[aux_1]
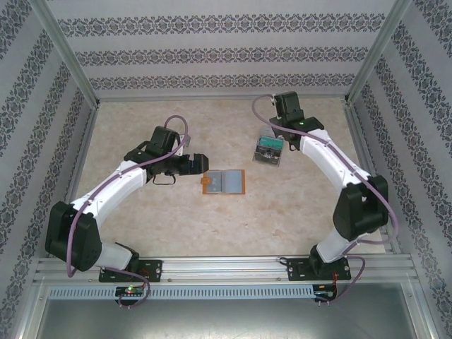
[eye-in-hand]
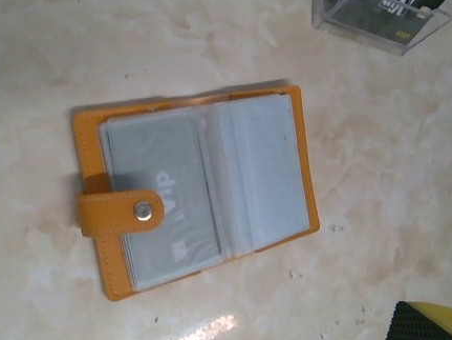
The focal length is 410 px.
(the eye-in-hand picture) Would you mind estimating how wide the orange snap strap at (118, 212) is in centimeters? around 2.1 cm
